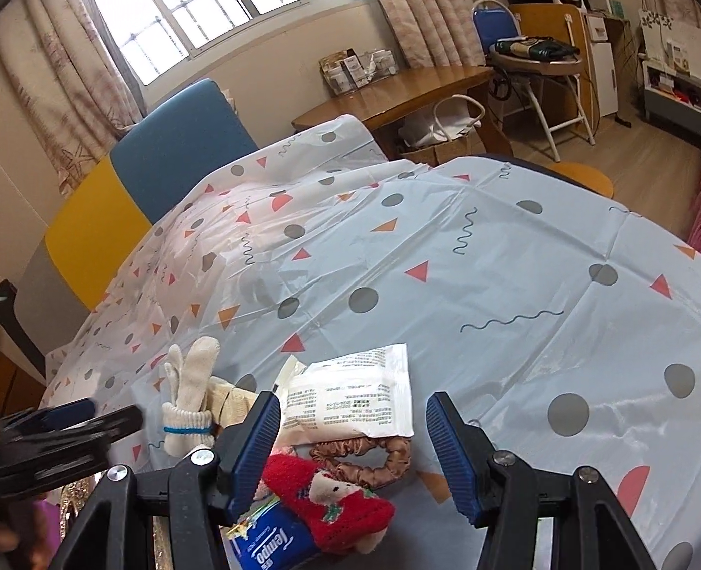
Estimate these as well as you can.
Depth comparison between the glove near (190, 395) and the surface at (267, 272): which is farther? the surface at (267, 272)
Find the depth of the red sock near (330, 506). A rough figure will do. 15 cm
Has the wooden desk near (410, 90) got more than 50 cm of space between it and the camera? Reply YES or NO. YES
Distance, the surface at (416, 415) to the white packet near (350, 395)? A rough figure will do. 5 cm
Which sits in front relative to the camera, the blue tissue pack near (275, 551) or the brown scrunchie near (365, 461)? the blue tissue pack
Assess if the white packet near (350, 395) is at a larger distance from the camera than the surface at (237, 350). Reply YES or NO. NO
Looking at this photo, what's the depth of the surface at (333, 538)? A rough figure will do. 13 cm
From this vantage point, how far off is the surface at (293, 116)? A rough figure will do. 106 cm
